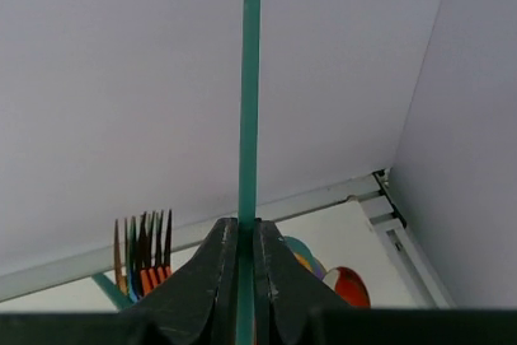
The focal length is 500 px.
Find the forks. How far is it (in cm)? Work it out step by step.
Pixel: (142, 246)
Opposite edges: (113, 255), (170, 255)
Size in the image = 170 - 113 = 57 px
Actual size ≈ 3.5 cm
Depth = focal length × actual size / size in the image = 500 × 3.5 / 57 = 30.7 cm
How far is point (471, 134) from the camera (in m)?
0.39
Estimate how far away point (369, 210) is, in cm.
51.3
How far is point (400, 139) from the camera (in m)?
0.51
